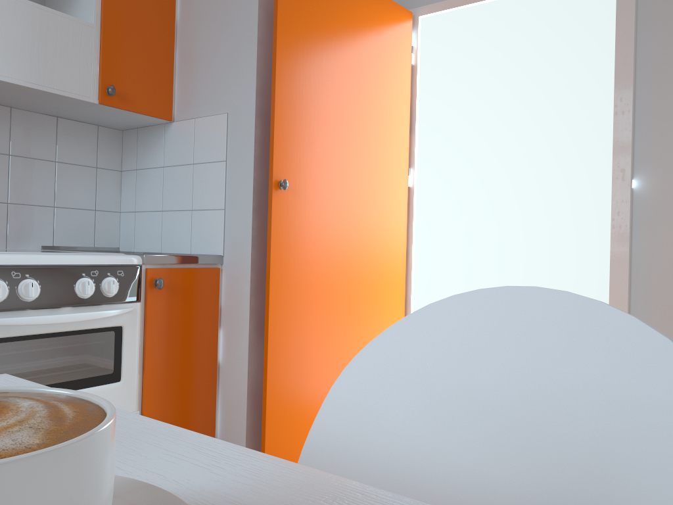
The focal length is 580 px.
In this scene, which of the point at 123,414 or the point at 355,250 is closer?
the point at 123,414

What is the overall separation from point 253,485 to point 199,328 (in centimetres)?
191

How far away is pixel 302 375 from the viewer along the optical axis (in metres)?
2.22

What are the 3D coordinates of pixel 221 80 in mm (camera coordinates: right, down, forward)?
(-383, -646, 2275)

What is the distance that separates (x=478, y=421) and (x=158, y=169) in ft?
7.35

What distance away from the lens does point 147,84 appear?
7.62 feet

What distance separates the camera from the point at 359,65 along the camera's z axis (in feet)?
8.04

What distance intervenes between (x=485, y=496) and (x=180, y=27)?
2.39 m

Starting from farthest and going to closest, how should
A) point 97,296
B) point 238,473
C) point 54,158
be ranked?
1. point 54,158
2. point 97,296
3. point 238,473

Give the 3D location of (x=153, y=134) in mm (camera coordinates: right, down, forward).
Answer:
(-714, -481, 2511)

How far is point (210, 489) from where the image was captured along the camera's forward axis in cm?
29

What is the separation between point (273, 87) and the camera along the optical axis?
6.86ft

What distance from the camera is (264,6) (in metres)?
2.19

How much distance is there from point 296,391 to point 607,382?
191 centimetres

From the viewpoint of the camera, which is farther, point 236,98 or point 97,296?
point 236,98

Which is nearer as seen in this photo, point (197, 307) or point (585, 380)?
point (585, 380)

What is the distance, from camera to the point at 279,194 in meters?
2.11

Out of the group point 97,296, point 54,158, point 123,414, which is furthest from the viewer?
point 54,158

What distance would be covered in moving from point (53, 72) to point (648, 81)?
2.18 metres

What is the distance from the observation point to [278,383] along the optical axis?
2123 mm

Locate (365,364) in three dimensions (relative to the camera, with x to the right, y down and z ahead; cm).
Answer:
(4, 12, 57)

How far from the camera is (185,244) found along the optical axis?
2374 millimetres

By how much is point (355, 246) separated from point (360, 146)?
424 mm
